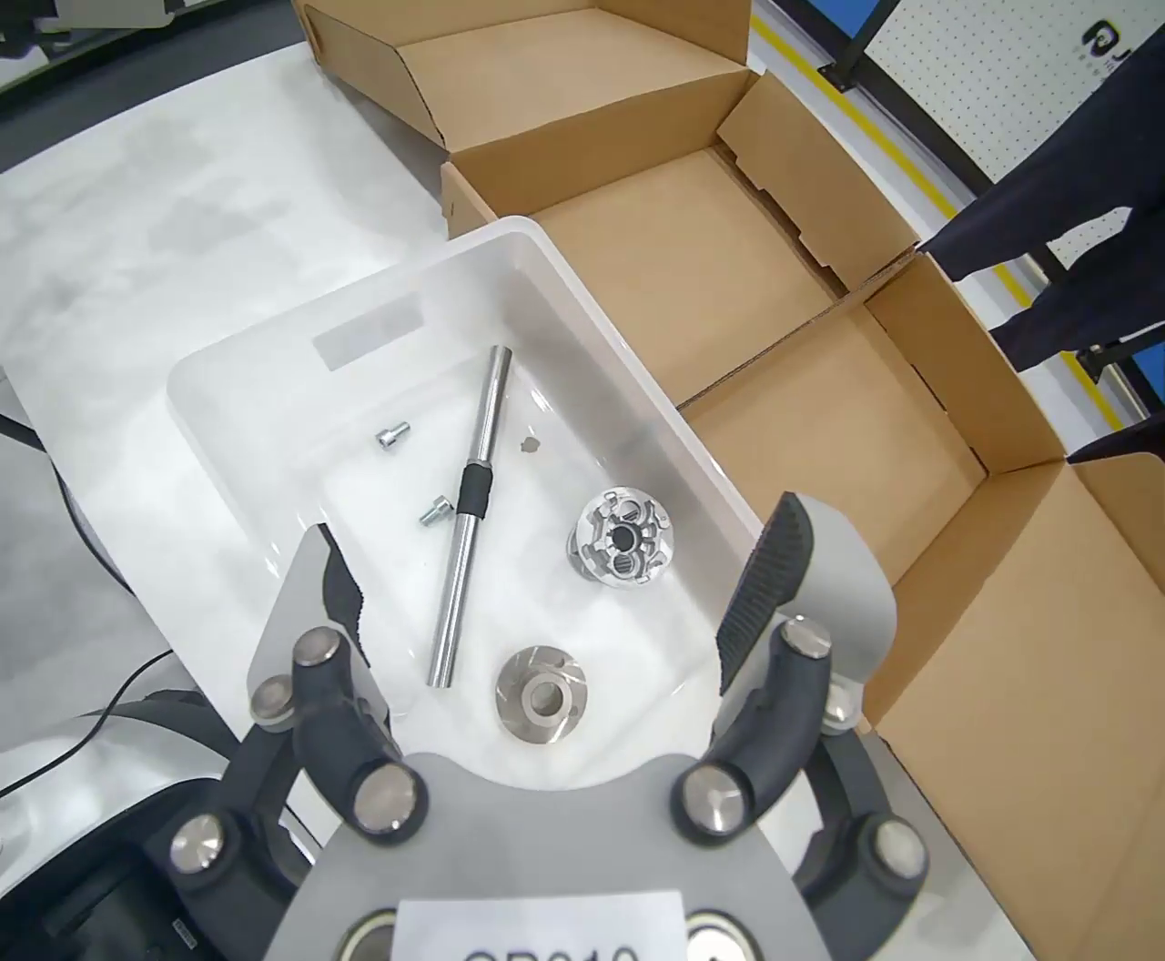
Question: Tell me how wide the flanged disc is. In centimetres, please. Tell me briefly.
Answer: roughly 5.5 cm

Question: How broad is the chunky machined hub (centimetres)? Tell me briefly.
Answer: Around 5.8 cm, I'd say.

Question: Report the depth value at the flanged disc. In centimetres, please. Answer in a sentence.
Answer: That's 26.0 cm.

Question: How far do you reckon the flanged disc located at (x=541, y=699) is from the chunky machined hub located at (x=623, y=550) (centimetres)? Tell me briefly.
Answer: 10.2 cm or so.

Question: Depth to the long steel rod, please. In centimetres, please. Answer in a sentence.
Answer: I'd say 27.1 cm.

